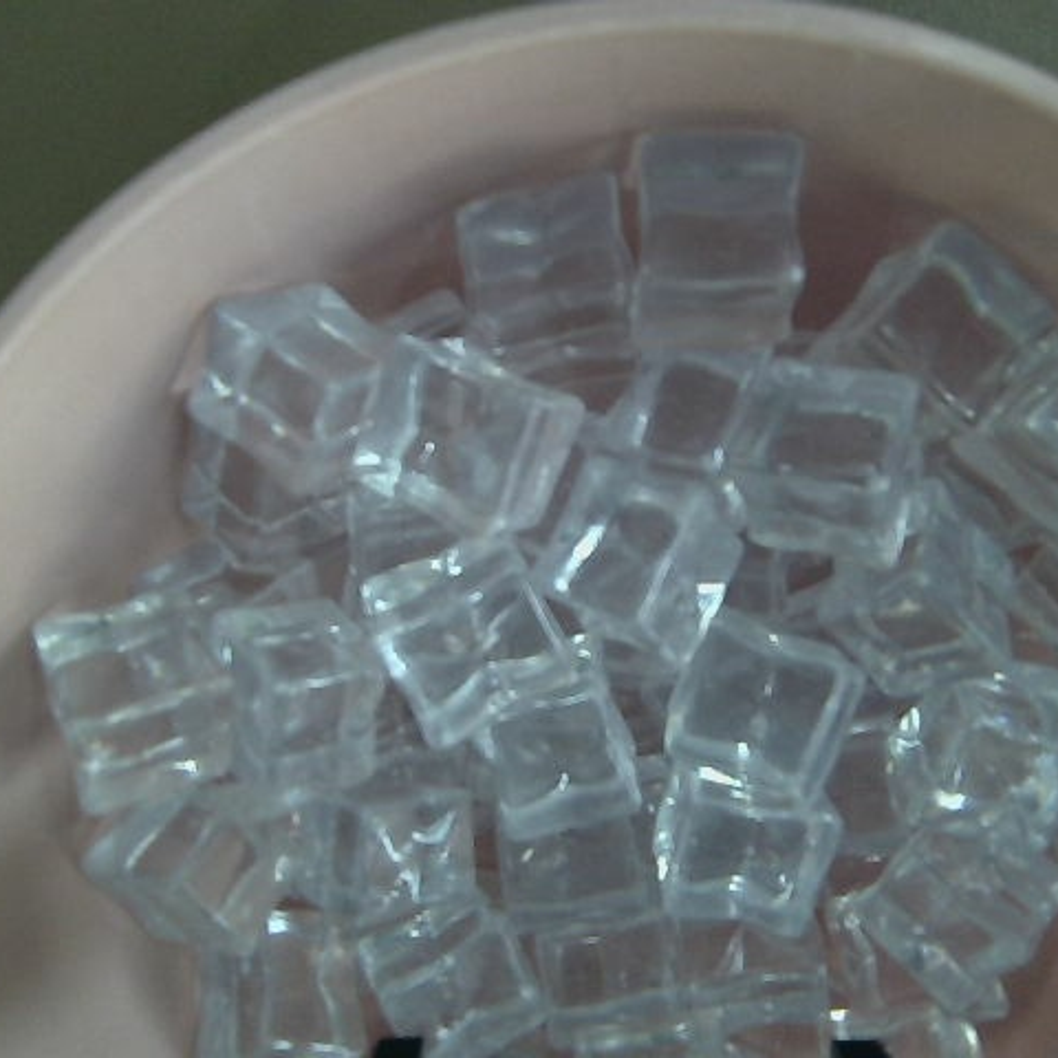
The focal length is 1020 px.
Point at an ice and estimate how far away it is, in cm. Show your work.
Pixel: (719, 188)
Endpoints: (717, 131), (717, 347)
Span in the image = 347 - 131 = 216 px
Actual span ~ 2.8 cm
Distance from the camera = focal length * actual span / span in the image = 1020 * 2.8 / 216 = 13.2 cm
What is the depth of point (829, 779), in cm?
16.2
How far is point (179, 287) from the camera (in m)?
0.126
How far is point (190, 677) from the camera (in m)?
0.147
